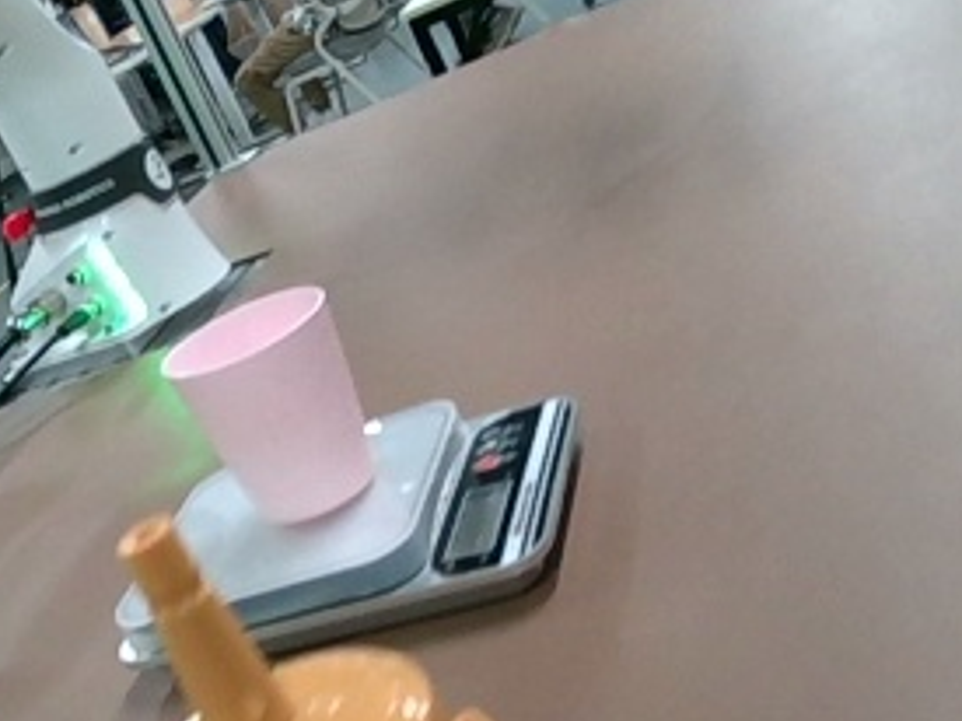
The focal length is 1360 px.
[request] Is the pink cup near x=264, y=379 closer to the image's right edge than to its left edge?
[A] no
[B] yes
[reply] A
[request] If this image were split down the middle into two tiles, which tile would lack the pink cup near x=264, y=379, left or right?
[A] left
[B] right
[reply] B
